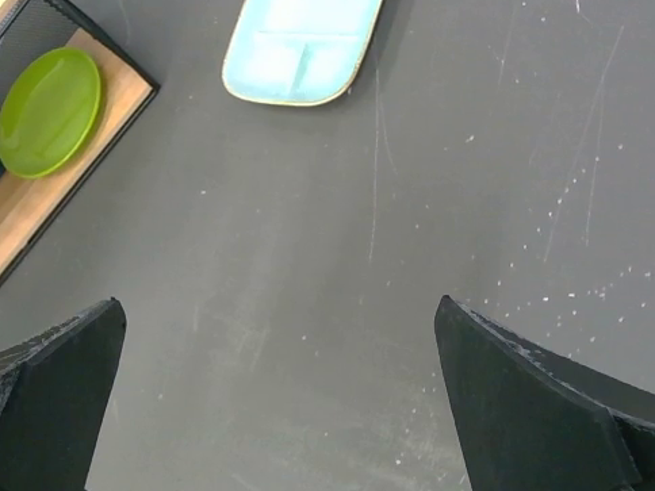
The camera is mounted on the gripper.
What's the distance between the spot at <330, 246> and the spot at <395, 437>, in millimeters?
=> Straight line: 150 millimeters.
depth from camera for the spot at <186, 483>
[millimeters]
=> Maybe 422 millimeters.
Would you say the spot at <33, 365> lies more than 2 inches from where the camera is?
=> Yes
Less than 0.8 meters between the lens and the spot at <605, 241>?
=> Yes
